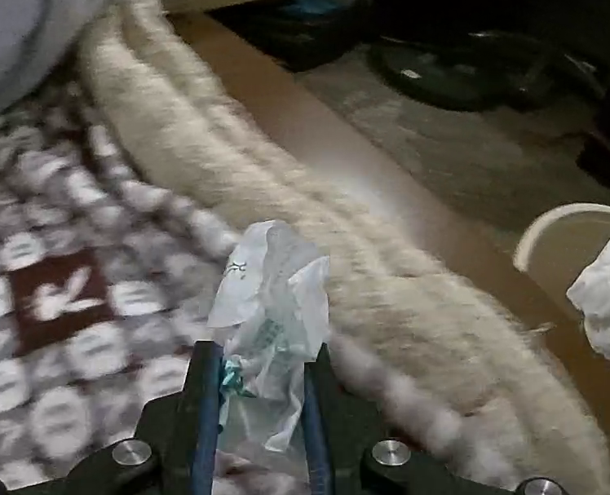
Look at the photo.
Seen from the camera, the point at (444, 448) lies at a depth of 15.4 centimetres.
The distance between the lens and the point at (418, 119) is 108.9 centimetres.
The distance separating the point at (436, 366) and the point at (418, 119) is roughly 99.3 centimetres.
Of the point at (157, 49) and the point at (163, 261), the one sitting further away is the point at (157, 49).
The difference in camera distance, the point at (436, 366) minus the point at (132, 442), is 9.6 centimetres.
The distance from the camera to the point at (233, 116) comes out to 25.8 centimetres.
